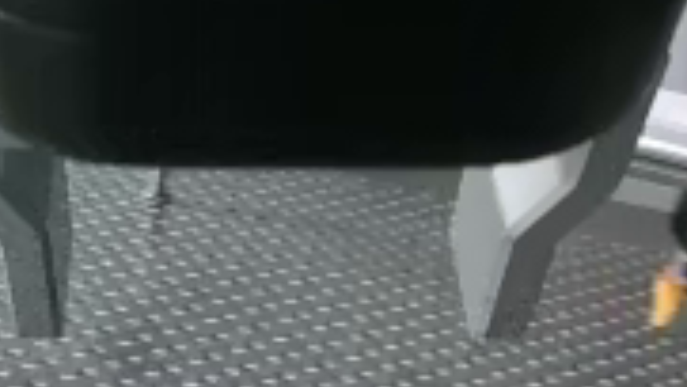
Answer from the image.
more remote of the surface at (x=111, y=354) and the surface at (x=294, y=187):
The surface at (x=294, y=187).
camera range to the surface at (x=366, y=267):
72 centimetres.
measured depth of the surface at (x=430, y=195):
83 centimetres.
